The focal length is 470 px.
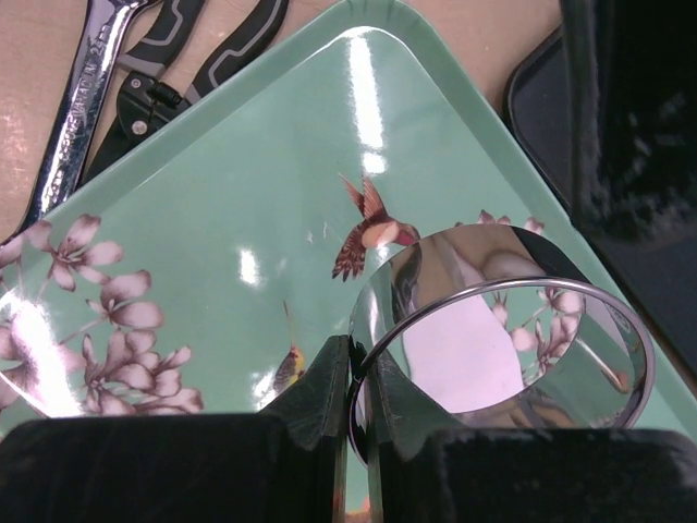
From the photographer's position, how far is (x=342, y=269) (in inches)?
10.88

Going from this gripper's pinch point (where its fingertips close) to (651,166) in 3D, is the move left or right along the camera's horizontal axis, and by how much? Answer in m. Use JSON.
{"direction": "right", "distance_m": 0.041}

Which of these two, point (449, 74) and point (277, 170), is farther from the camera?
point (449, 74)

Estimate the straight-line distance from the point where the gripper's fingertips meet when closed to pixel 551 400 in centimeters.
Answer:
6.5

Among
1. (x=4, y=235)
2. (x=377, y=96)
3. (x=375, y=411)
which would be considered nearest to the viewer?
(x=375, y=411)

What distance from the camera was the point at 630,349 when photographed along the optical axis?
0.411 ft

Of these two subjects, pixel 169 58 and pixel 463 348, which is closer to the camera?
pixel 169 58

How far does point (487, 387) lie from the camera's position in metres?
0.297

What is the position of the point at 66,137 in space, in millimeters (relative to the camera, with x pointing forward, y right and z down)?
(244, -143, -63)

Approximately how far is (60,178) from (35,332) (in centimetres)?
7.8

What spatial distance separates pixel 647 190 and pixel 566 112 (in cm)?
29.7

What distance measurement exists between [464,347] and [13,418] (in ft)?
0.790

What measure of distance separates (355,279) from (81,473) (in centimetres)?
24.7

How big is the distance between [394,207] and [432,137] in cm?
5.2

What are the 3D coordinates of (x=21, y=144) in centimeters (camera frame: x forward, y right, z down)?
(24.4, -16.6, -5.9)

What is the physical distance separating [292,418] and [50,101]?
9.69 inches

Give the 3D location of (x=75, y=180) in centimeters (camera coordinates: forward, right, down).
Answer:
(24.4, -13.9, -4.1)

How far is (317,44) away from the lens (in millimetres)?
272

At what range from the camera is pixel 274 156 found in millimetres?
268

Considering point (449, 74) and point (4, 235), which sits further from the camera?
point (449, 74)

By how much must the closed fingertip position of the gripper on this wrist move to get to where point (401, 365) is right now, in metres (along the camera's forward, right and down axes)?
(0.135, 0.029, 0.034)

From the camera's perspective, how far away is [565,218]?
0.304 m

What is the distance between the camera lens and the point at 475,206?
0.992 ft

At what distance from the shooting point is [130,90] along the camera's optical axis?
0.251 metres

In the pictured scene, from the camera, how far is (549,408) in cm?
14.9

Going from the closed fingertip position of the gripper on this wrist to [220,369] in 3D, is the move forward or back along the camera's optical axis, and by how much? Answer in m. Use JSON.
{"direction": "forward", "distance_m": 0.109}

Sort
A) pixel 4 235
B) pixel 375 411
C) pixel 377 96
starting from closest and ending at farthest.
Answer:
pixel 375 411, pixel 4 235, pixel 377 96
